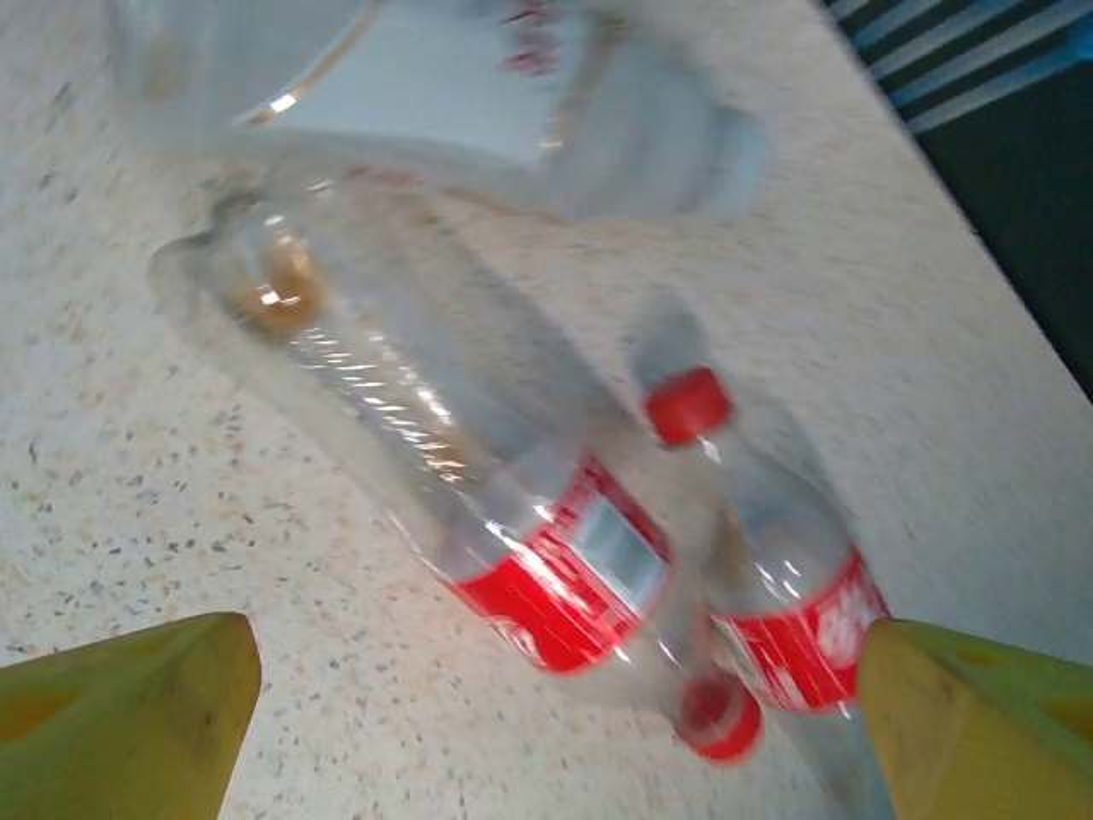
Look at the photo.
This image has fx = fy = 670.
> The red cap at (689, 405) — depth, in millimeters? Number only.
231
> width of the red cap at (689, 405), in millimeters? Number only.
27
